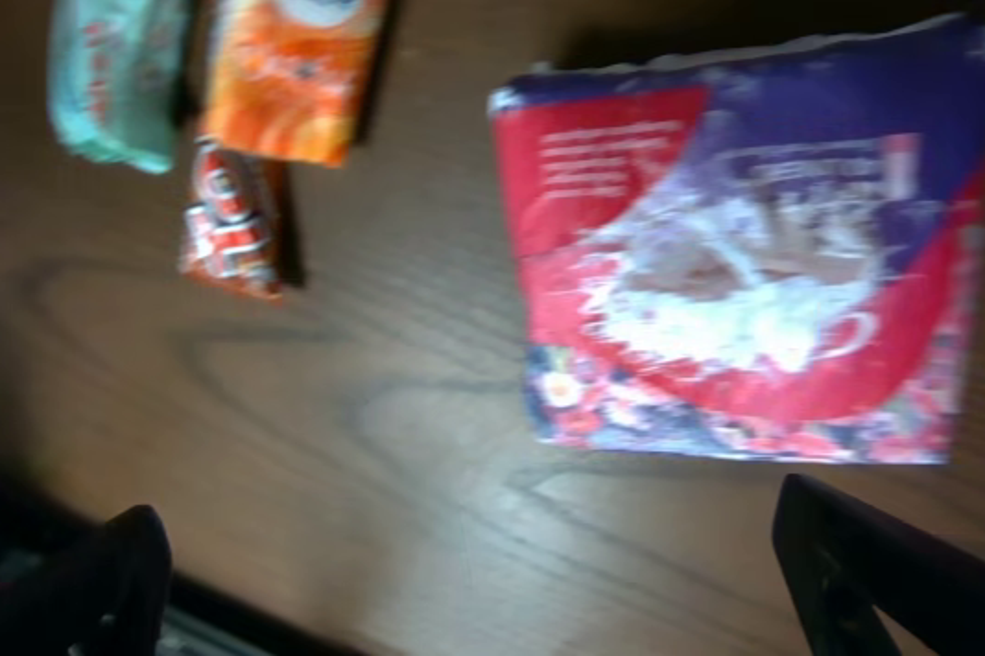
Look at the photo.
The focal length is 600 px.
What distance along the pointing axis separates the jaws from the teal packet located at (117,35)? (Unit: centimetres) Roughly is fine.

Approximately 18cm.

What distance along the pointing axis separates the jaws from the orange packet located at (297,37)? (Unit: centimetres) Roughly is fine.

Approximately 16cm.

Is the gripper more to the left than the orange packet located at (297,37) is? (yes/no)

No.

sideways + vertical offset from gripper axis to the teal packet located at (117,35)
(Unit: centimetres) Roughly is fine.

Left: 13cm, up: 8cm.

